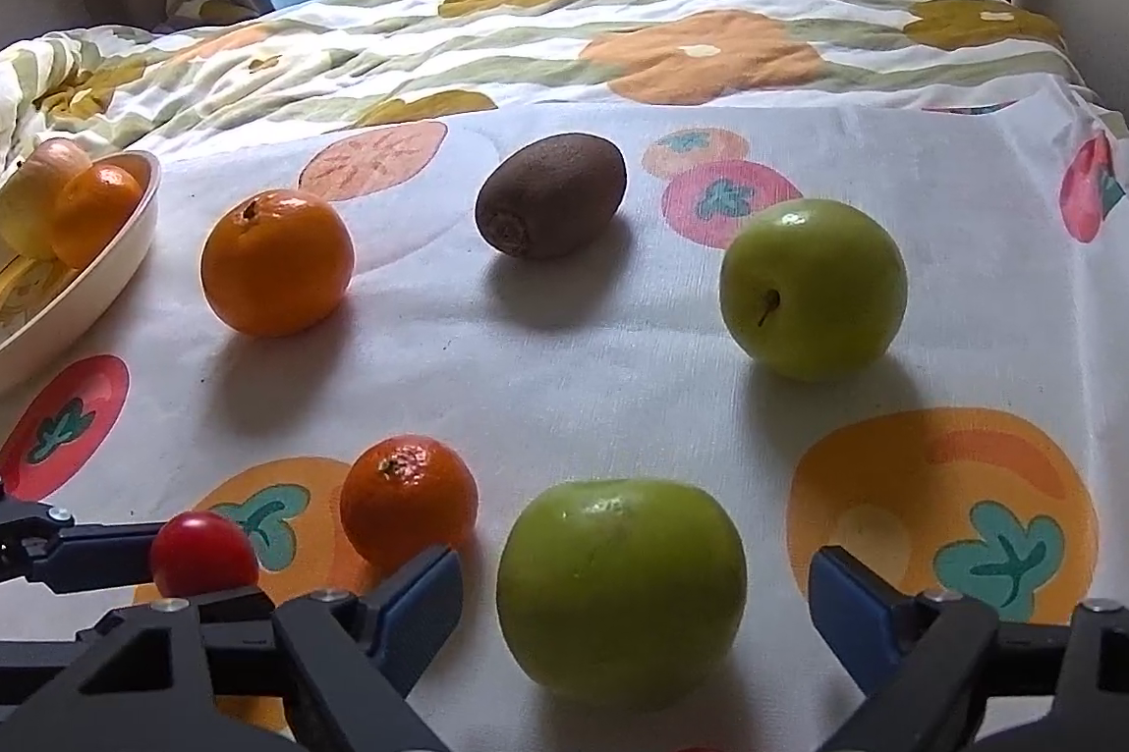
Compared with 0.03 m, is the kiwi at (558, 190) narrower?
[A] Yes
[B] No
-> B
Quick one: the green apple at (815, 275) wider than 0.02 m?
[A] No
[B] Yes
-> B
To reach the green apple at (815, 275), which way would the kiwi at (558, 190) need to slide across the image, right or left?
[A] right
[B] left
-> A
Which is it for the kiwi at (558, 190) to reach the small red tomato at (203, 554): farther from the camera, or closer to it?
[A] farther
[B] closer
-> B
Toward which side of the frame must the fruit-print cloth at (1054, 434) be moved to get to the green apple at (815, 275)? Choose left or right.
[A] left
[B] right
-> A
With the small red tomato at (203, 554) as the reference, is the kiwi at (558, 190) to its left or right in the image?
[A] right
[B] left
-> A
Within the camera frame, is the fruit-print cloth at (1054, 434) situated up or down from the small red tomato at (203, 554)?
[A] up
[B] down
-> A
